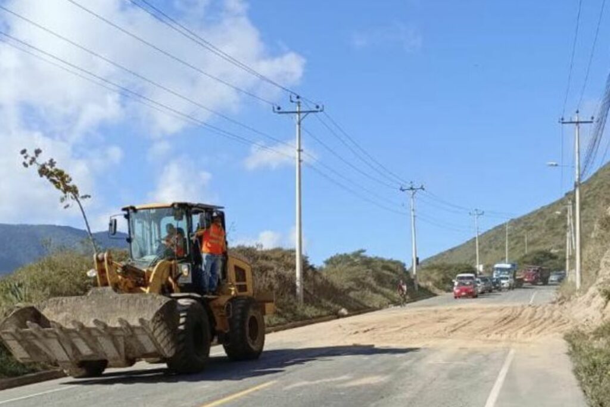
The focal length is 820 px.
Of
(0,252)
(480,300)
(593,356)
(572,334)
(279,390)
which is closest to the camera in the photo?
(279,390)

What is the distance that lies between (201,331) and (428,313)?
23.7 meters

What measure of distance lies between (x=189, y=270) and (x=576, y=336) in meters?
11.5

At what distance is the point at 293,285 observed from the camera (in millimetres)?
42688

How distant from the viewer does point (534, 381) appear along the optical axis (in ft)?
48.0

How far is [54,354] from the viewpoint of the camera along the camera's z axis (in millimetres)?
15195

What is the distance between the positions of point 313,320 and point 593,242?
1844 centimetres

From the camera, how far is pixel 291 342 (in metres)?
24.8

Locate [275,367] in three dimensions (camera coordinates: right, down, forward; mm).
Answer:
(-619, 3437, 17109)

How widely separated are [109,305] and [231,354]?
427cm

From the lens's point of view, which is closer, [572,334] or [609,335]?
[609,335]

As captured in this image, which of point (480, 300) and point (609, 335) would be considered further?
point (480, 300)

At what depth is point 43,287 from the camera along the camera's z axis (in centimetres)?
2356

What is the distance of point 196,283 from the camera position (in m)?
17.5

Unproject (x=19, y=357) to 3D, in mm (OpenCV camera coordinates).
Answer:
(-5350, 2890, 15273)

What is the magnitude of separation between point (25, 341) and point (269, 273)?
26.7 meters

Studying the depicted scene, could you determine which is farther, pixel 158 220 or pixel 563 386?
pixel 158 220

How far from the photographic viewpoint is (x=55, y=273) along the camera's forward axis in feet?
80.9

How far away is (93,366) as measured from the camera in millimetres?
16578

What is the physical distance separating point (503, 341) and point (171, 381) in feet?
38.4

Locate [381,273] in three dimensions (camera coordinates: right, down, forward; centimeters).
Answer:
(721, 657, 7681)

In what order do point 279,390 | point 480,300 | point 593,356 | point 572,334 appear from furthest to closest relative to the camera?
point 480,300
point 572,334
point 593,356
point 279,390

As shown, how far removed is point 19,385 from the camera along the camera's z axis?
53.8 ft
